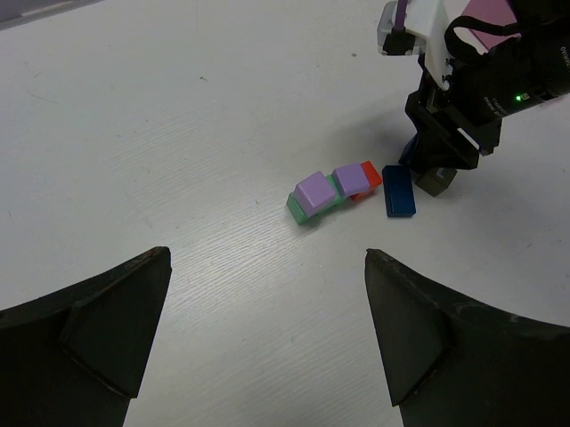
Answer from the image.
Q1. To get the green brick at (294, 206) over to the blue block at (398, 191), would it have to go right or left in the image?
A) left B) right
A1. B) right

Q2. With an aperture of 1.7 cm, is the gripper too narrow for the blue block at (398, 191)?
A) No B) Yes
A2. B) Yes

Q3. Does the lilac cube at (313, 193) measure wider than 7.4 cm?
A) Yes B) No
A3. B) No

